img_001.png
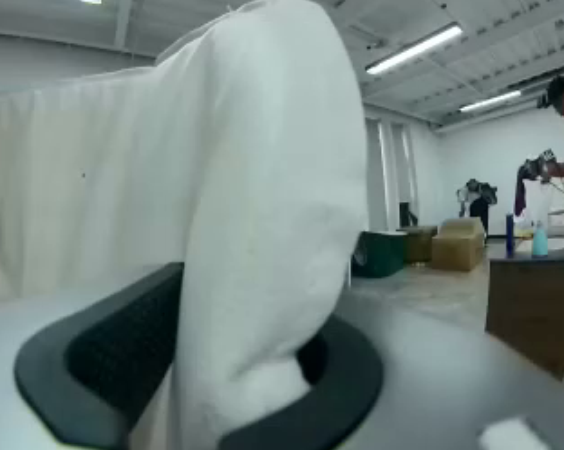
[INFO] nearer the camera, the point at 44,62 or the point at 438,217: The point at 44,62
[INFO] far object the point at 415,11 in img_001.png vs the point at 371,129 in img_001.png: The point at 371,129 in img_001.png
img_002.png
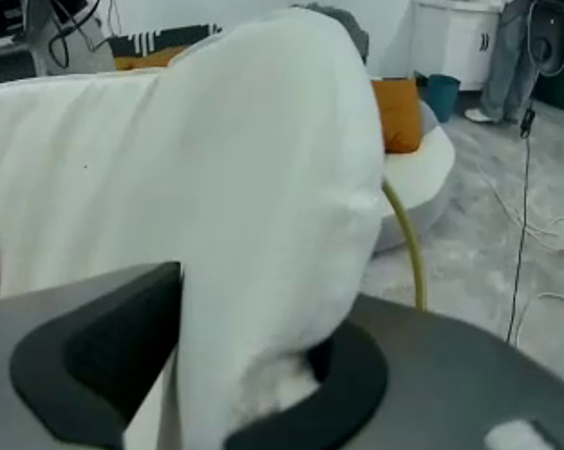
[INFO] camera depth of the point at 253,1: 1.59 metres
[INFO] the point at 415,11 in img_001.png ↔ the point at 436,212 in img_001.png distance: 4.27 metres
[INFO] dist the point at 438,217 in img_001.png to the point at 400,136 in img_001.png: 1.86 metres
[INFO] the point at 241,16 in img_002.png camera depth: 1.67 metres
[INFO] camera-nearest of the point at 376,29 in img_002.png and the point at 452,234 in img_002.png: The point at 452,234 in img_002.png
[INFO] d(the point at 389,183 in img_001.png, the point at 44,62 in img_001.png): 5.53 metres
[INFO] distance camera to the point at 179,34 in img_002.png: 1.67 metres
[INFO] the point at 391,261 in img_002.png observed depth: 1.08 metres
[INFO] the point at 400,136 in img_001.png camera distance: 5.21 metres
